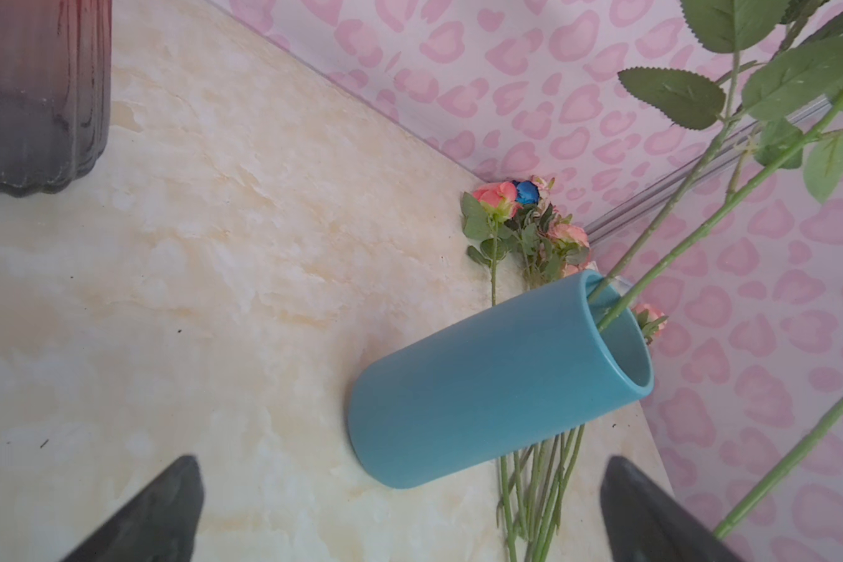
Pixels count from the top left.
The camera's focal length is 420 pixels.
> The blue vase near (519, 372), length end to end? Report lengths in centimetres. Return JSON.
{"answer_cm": 22.1}
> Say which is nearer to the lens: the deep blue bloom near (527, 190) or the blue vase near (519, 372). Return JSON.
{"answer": "blue vase"}
